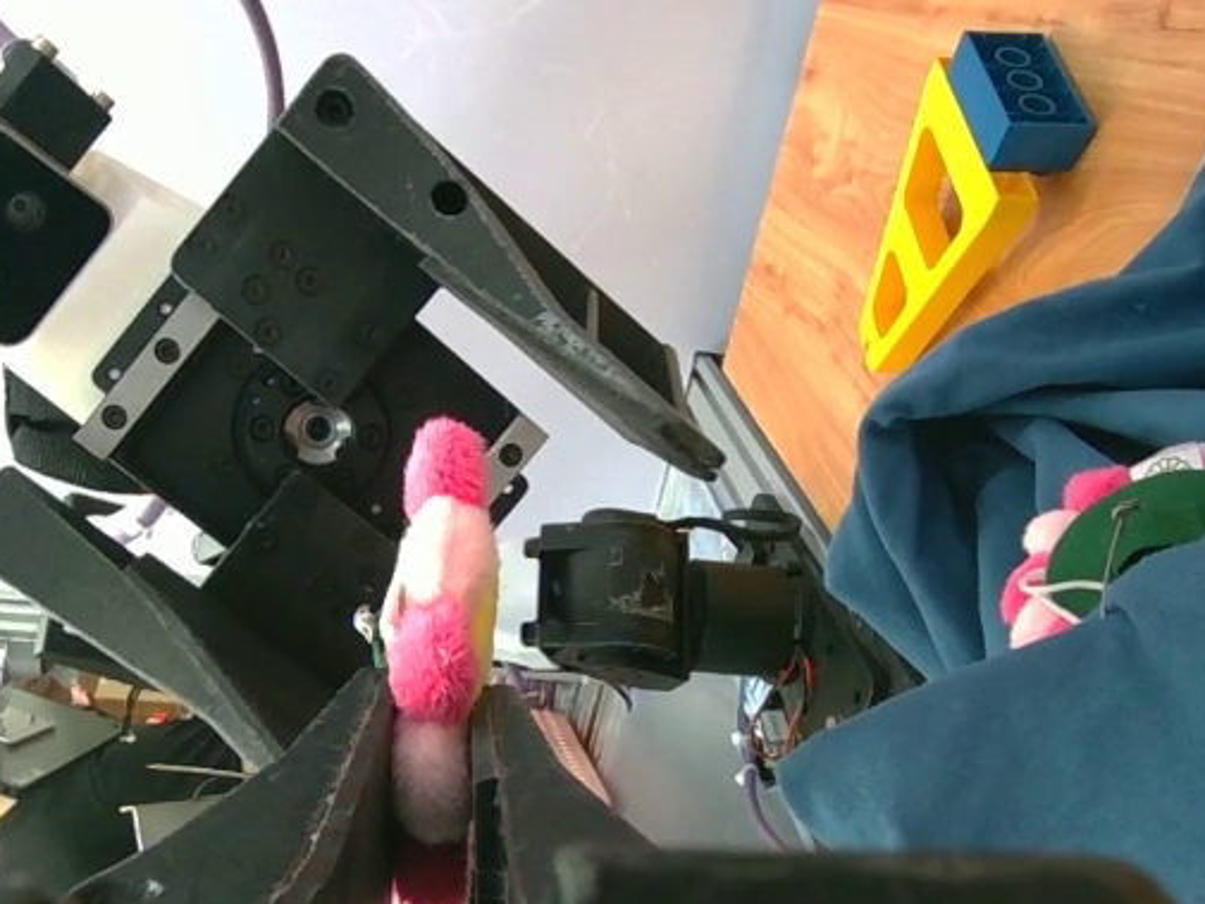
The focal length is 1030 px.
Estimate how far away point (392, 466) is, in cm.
25.9
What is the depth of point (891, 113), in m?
0.528
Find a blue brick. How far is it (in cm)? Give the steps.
Pixel: (1012, 82)
Edge pixels: (970, 125), (1070, 74)
Span in the image = √((1070 - 970)² + (125 - 74)²) = 112 px
Real span ≈ 4.2 cm
Distance = focal length · real span / span in the image = 1030 · 4.2 / 112 = 38.6 cm
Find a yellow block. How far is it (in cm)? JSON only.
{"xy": [934, 261], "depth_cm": 43.4}
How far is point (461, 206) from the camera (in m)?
0.213
